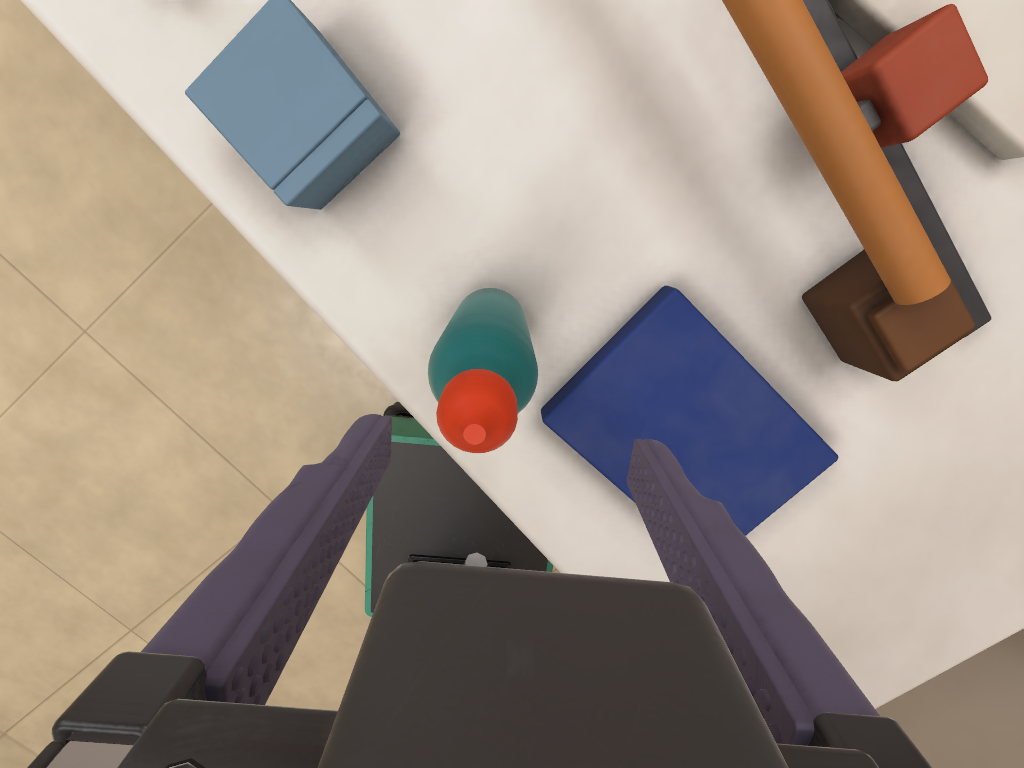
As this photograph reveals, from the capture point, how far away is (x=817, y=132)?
0.863ft

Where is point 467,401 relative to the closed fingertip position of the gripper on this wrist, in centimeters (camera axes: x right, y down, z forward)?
(-1.6, -1.6, 1.5)

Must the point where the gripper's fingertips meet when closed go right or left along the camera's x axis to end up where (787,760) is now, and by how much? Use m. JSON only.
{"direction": "right", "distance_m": 0.031}

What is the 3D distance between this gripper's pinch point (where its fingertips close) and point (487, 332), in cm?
8.0

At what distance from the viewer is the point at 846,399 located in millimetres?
407

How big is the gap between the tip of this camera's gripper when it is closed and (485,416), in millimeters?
19

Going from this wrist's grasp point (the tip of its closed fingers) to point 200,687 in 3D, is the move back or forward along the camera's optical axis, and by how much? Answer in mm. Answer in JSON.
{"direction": "back", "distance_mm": 100}

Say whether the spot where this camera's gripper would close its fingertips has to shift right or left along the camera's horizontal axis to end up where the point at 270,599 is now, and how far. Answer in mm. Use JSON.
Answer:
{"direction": "left", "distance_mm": 41}

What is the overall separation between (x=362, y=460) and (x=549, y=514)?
32.5cm

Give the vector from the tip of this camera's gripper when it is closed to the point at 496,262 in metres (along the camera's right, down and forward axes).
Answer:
(-0.012, -0.114, 0.202)

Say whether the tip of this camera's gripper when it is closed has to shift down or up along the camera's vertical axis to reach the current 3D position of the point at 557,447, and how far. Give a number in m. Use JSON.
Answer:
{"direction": "down", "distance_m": 0.031}

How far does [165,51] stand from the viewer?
1.069 ft

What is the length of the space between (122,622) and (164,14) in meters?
1.619

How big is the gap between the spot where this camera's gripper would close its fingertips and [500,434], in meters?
0.020

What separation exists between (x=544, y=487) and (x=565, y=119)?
287mm

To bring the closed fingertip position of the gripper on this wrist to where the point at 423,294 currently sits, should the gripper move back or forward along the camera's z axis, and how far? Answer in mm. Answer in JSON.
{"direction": "forward", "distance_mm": 209}

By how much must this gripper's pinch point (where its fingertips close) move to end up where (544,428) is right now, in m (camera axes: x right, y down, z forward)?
(0.027, 0.015, 0.243)

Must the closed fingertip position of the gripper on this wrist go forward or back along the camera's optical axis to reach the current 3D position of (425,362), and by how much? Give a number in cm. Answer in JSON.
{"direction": "forward", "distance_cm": 22.5}

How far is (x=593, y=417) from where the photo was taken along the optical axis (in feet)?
1.240

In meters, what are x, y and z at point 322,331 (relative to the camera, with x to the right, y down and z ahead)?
(-0.435, -0.120, 1.128)
